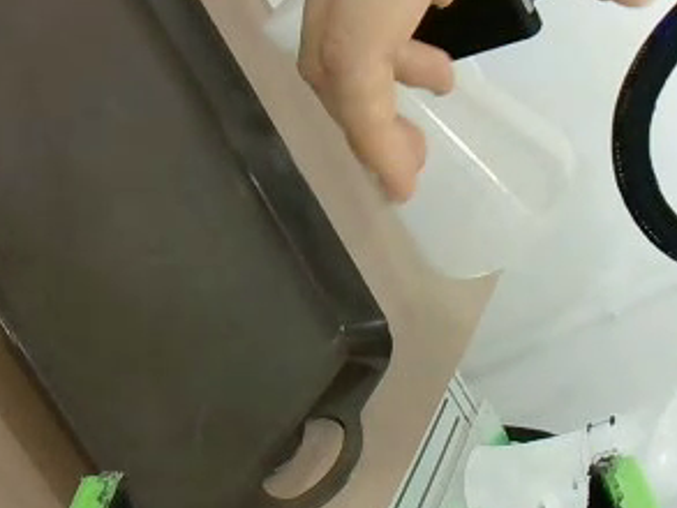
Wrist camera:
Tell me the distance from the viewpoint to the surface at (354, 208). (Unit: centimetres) It's about 68.7 cm away.
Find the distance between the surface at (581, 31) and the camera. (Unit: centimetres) 138.2 cm from the camera.
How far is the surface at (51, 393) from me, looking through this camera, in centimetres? Roughly 35.3 cm from the viewpoint.
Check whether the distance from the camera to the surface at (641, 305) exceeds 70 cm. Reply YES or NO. YES
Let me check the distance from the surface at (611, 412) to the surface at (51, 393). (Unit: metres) Somewhere around 1.508 m.
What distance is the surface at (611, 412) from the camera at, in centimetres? Roughly 166.5 cm.
